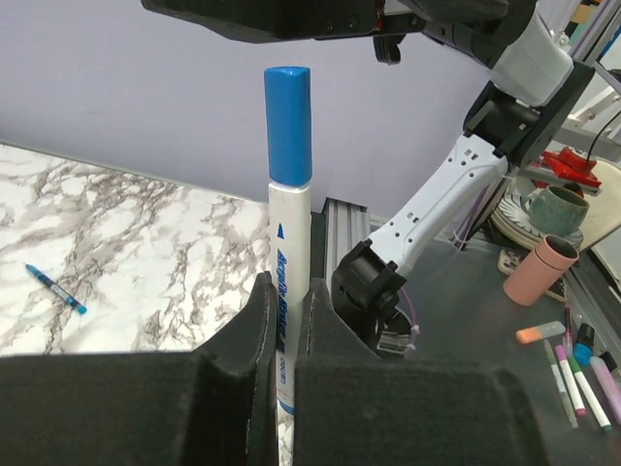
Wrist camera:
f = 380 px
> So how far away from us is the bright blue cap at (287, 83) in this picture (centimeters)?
I'd say 10 cm.
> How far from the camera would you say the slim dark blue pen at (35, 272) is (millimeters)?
It's about 518 mm away.
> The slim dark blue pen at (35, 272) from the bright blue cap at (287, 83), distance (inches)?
Close to 23 in.
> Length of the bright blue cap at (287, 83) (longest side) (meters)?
That's around 0.03 m.
